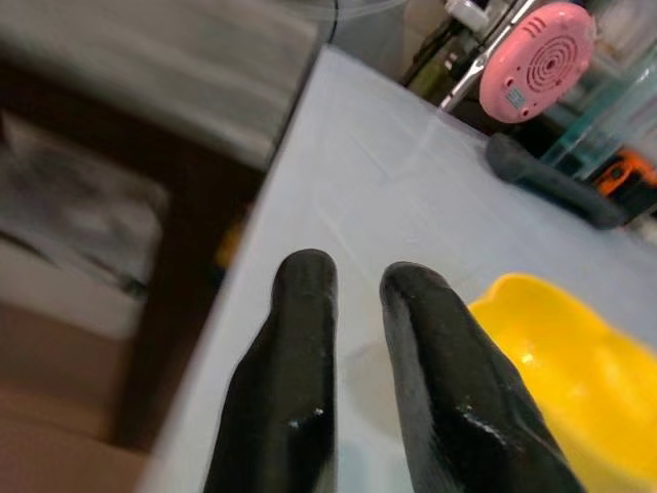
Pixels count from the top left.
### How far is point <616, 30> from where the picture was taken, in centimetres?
59.8 centimetres

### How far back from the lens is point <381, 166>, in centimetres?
37.4 centimetres

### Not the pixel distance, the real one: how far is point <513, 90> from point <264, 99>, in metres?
0.335 metres

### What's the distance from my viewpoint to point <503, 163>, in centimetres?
49.9 centimetres

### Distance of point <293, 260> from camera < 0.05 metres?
No

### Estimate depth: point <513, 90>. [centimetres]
52.2 centimetres

